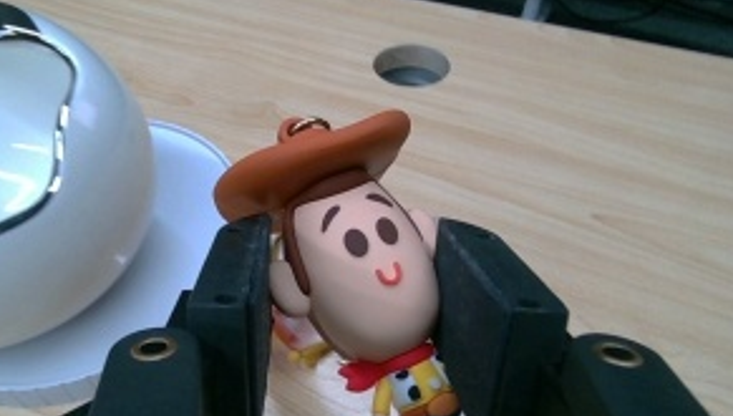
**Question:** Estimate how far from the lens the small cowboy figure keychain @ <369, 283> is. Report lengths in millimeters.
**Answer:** 86 mm

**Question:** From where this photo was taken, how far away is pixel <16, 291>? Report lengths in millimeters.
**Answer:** 160 mm

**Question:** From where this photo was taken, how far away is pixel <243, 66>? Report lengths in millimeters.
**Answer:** 369 mm

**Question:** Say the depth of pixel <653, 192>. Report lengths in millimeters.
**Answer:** 295 mm

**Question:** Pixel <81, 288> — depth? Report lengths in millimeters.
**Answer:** 182 mm

